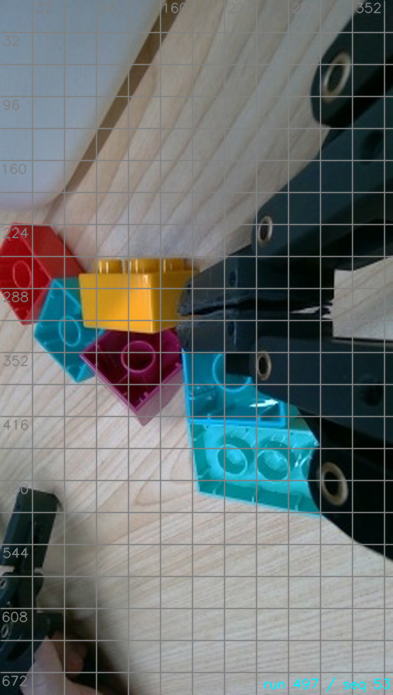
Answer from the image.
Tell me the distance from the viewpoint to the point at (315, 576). Roughly 141 millimetres
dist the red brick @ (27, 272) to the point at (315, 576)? Roughly 177 millimetres
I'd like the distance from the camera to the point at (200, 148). Roughly 124 millimetres
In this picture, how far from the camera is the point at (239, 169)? Roughly 119 millimetres
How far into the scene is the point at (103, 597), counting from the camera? Roughly 220 millimetres
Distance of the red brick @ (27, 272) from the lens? Roughly 159 millimetres
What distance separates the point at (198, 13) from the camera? Roughly 114 millimetres
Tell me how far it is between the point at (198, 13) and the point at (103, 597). Roughly 290 millimetres
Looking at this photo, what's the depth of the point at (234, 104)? Roughly 115 millimetres
